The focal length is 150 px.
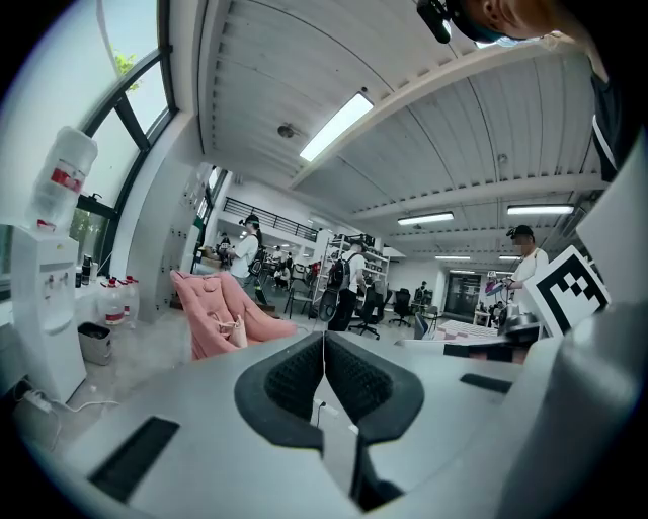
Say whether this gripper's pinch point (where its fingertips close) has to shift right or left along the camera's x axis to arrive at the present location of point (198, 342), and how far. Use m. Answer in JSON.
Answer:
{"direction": "left", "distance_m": 0.592}

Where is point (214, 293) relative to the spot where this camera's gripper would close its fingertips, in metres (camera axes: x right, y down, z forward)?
(-0.701, 0.187, 0.763)

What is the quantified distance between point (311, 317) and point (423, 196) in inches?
144.98

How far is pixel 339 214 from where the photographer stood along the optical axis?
4167 millimetres

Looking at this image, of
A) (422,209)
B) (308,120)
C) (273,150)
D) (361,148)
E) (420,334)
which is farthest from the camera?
(422,209)

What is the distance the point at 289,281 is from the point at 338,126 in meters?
4.33

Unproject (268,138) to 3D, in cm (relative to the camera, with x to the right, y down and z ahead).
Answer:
(-86.4, -197.0, 212.7)

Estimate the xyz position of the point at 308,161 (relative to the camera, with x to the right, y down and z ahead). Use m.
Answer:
(-0.231, -1.761, 2.593)

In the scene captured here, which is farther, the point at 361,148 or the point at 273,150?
the point at 273,150

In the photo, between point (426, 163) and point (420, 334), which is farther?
point (426, 163)

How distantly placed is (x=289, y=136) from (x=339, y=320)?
101.31 inches

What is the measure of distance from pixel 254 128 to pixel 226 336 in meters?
2.81

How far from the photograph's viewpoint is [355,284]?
2162 millimetres

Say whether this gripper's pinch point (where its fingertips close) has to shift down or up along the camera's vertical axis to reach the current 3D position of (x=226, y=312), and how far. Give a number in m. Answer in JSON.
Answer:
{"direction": "down", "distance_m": 0.349}

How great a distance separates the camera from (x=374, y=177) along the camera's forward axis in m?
2.65

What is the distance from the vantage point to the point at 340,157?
2.35 meters

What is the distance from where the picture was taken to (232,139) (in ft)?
7.13

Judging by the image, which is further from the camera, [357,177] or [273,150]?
[357,177]

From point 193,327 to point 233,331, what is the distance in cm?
22.8

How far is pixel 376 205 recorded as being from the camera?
3632mm

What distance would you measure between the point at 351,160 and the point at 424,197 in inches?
67.06

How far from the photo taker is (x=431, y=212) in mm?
3168

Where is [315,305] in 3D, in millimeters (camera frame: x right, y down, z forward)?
(-135, 1224, 3728)

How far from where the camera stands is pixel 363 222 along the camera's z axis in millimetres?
4518

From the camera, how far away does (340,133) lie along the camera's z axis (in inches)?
59.18

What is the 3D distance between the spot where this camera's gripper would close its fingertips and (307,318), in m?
3.57

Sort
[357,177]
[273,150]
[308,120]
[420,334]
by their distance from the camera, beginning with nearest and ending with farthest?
[420,334] < [308,120] < [273,150] < [357,177]
